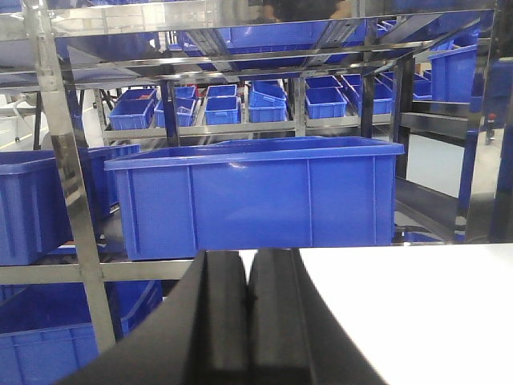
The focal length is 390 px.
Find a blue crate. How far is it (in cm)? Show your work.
Position in the image: (256, 196)
Edge pixels: (120, 205), (395, 187)
Apparent span = √((395 - 120)² + (205 - 187)²) = 276 px
Physical span ≈ 44.5 cm
Distance from the camera = focal length · physical span / apparent span = 390 · 44.5 / 276 = 62.9 cm
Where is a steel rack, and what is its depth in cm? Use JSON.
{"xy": [68, 160], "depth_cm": 63.8}
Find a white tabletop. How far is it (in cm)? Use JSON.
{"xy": [417, 314], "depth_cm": 42.8}
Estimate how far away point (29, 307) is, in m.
1.236
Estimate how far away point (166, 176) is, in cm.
63.5
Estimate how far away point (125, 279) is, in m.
0.695
